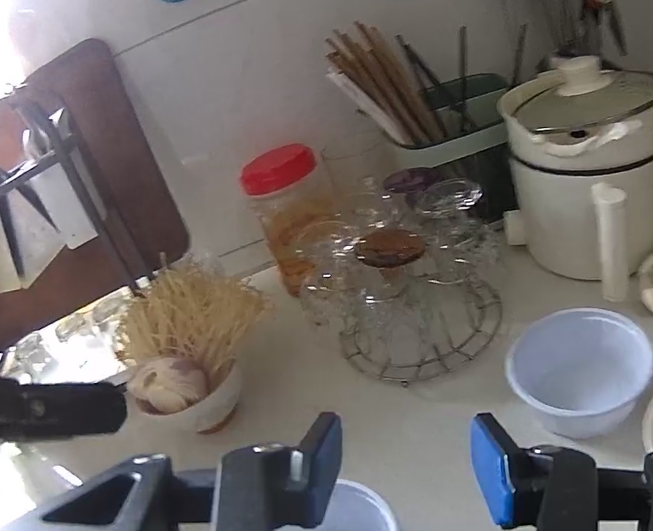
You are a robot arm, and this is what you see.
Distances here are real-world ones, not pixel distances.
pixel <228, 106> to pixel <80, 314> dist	328 mm
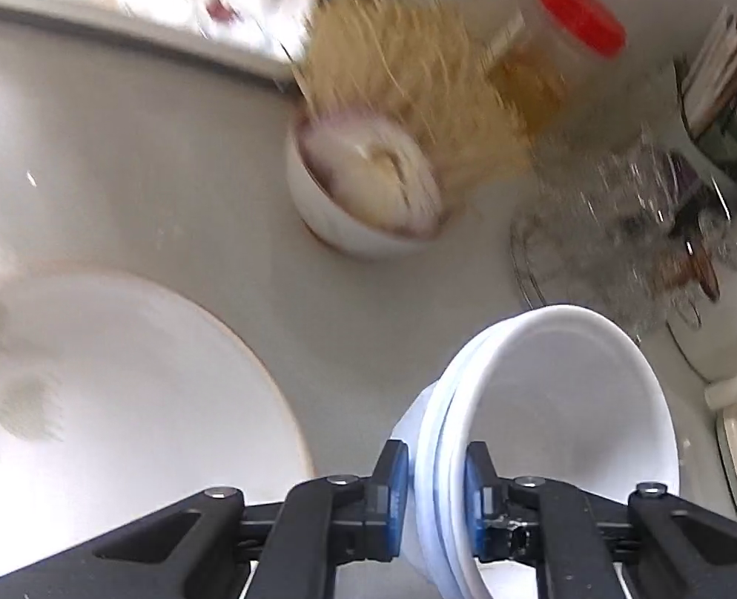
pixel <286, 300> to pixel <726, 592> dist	294 mm
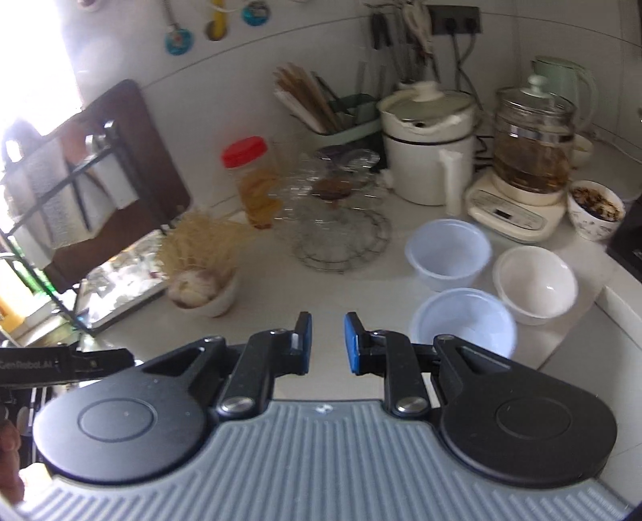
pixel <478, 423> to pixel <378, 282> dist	390 mm
